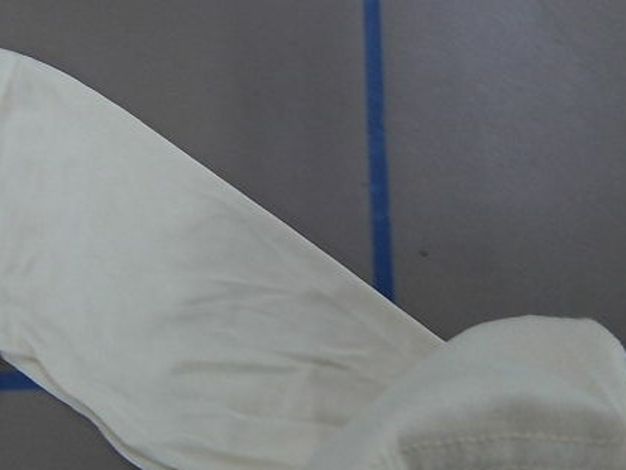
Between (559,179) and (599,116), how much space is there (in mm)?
40

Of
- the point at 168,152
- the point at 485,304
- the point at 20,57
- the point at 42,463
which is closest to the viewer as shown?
the point at 485,304

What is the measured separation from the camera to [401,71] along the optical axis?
0.383 meters

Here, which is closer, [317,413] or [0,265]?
[317,413]

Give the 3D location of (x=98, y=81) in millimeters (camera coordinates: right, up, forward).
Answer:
(-132, 94, 422)

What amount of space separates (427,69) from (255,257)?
140 mm

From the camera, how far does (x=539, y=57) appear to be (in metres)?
0.369

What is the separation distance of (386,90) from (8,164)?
23.1 centimetres

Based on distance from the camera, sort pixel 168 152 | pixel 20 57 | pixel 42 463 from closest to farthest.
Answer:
pixel 42 463 → pixel 168 152 → pixel 20 57

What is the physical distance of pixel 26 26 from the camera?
0.445 metres

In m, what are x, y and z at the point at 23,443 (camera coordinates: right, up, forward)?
(-0.151, -0.108, 0.368)

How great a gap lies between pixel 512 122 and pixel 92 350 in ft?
0.831

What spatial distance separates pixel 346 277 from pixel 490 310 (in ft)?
0.239

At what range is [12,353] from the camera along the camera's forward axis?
0.383 m

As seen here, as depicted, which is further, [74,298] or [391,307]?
[74,298]

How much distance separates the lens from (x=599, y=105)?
356mm

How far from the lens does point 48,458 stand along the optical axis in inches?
14.32

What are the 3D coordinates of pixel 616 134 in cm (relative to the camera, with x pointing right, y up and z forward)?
(15.4, 5.1, 35.0)

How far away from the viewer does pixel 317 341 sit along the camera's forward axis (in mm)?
352

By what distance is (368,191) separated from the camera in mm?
368

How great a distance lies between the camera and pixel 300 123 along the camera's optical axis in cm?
38.6

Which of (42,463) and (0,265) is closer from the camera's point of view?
(42,463)
